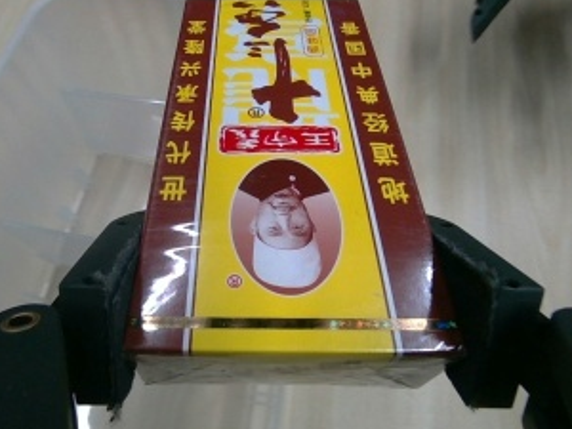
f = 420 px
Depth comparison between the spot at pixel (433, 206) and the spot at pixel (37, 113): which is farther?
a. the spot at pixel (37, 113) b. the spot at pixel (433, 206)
b. the spot at pixel (433, 206)
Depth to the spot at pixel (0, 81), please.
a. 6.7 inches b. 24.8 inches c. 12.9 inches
a. 6.7 inches
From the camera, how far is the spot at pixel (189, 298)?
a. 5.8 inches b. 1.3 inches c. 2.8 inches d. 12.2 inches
c. 2.8 inches
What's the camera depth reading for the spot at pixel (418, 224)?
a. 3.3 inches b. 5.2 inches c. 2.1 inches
a. 3.3 inches
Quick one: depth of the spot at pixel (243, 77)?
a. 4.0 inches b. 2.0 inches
a. 4.0 inches
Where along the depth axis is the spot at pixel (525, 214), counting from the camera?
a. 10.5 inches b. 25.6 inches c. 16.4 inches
a. 10.5 inches
